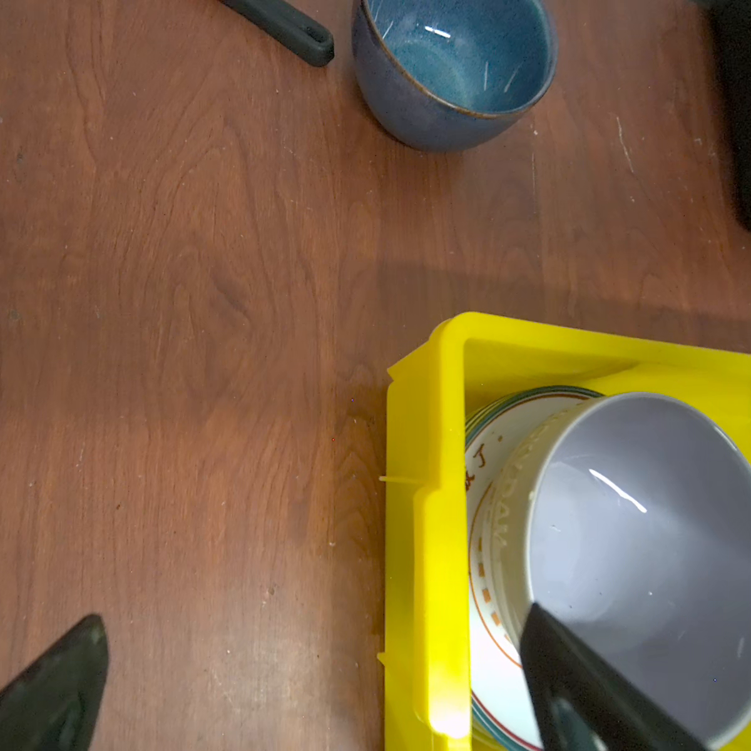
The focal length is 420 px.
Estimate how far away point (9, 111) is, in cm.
25.8
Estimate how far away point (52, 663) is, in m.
0.076
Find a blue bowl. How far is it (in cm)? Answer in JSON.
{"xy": [454, 61], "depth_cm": 33.6}
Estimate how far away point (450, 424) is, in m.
0.185
